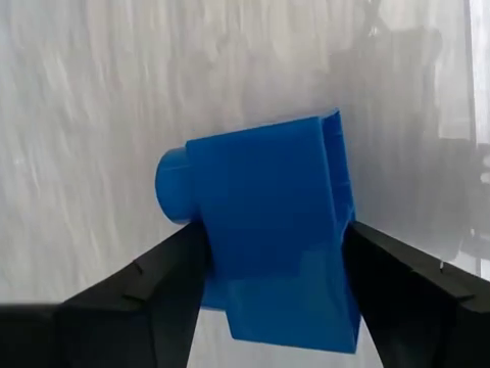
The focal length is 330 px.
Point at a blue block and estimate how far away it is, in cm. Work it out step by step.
Location: (268, 221)
Opposite edges: (244, 130), (277, 344)
Apparent size = √((277 − 244)² + (344 − 130)²) = 217 px
Physical size ≈ 5.9 cm
Depth = focal length × physical size ÷ apparent size = 330 × 5.9 ÷ 217 = 9.0 cm
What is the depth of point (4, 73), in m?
0.133
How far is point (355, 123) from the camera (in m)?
0.099
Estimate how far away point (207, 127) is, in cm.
11.3
